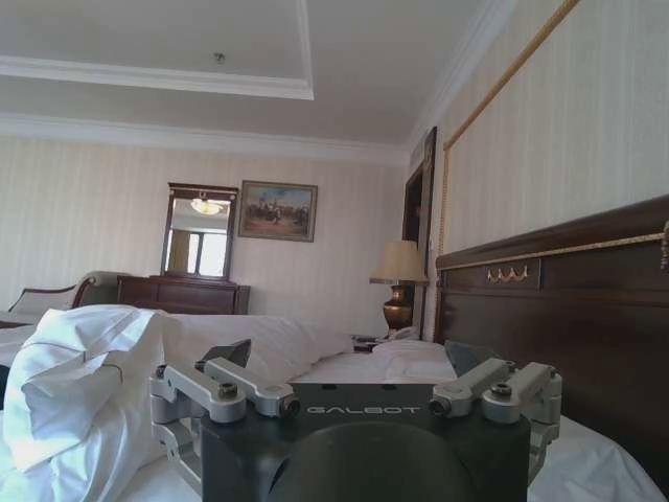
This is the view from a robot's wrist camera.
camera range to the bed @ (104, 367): 68.7 cm
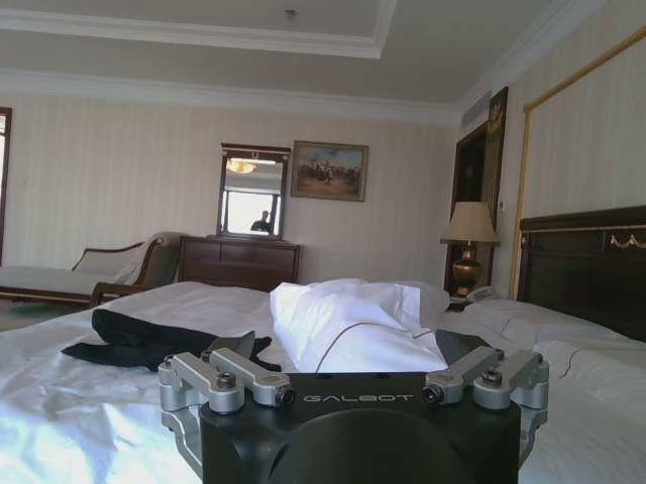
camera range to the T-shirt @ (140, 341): 100.1 cm
